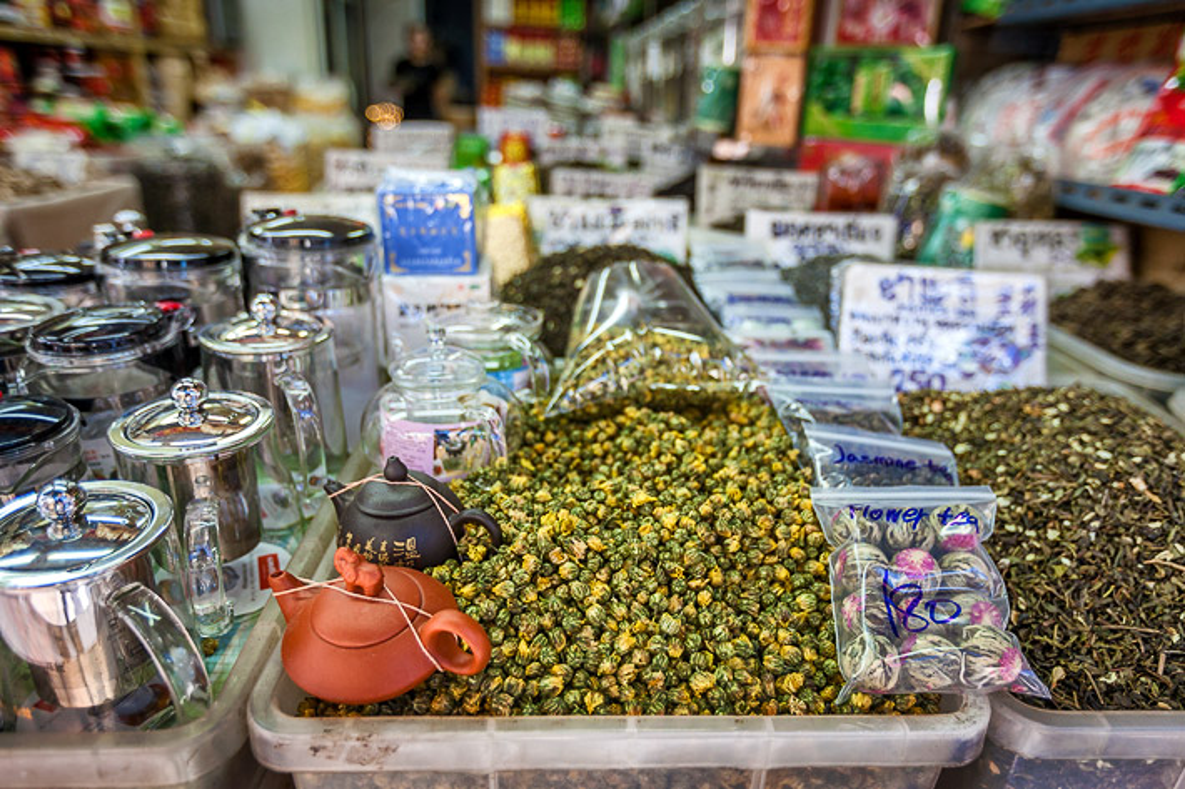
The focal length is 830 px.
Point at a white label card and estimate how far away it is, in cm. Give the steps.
Position in the image: (945, 326)
Edges: (840, 311), (1045, 339)
Size in pixels = sqrt((1045 - 840)^2 + (339 - 311)^2) = 207 px
Physical size ≈ 21.8 cm
Depth = focal length * physical size / size in pixels = 830 * 21.8 / 207 = 87.4 cm
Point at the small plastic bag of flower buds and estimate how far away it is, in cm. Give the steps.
Position in the image: (920, 593)
Edges: (860, 487), (977, 693)
Size in pixels = sqrt((977 - 860)^2 + (693 - 487)^2) = 237 px
Physical size ≈ 14.2 cm
Depth = focal length * physical size / size in pixels = 830 * 14.2 / 237 = 49.7 cm
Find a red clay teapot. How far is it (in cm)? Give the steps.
Position in the image: (373, 633)
Edges: (287, 626), (488, 639)
Size in pixels = sqrt((488 - 287)^2 + (639 - 626)^2) = 201 px
Physical size ≈ 10.7 cm
Depth = focal length * physical size / size in pixels = 830 * 10.7 / 201 = 44.2 cm
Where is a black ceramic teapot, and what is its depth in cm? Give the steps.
Position in the image: (404, 519)
Edges: (334, 506), (501, 531)
Size in pixels = sqrt((501 - 334)^2 + (531 - 506)^2) = 169 px
Physical size ≈ 10.5 cm
Depth = focal length * physical size / size in pixels = 830 * 10.5 / 169 = 51.6 cm
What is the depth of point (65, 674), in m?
0.407
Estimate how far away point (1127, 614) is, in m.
0.549
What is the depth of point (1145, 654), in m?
0.526
